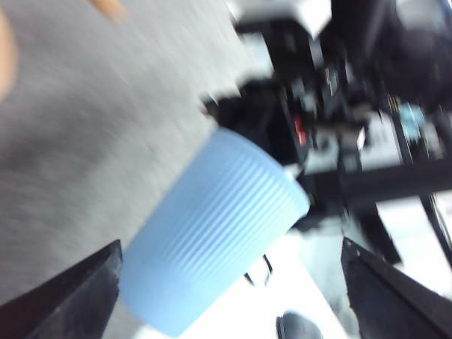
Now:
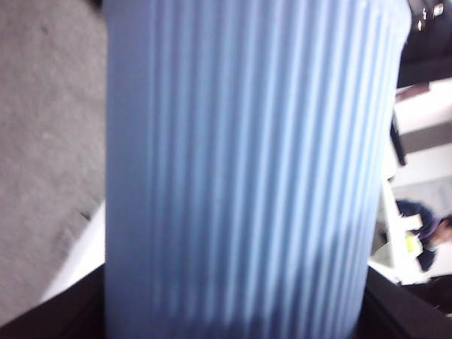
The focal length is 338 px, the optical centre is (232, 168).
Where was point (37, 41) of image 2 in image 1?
[145, 154]
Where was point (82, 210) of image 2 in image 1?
hidden
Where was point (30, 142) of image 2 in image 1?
[133, 224]
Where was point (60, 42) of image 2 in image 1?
[159, 155]
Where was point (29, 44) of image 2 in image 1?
[140, 156]
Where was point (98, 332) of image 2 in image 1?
on the gripper
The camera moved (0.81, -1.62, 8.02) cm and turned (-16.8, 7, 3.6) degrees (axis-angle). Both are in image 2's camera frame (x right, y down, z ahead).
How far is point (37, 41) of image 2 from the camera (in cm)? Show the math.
Same point in image 1: (145, 154)
Lens distortion: small
With the camera's turn undone = (145, 154) rotated by (16.8, -7, -3.6) degrees = (89, 55)
Parallax in x = 89 - 37 = 52 px
Pixels from centre = 89 - 232 = -143 px
Depth = (focal length · move right - pixels from centre · move ahead) / parallax = (338 · 0.81 - (-143) · 8.02) / 52 = (273.78 - (-1146.86)) / 52 = 1420.64 / 52 = 27.3 cm
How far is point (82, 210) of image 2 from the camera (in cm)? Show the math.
Same point in image 1: hidden, so can't triangulate
Depth ≈ 27.5 cm
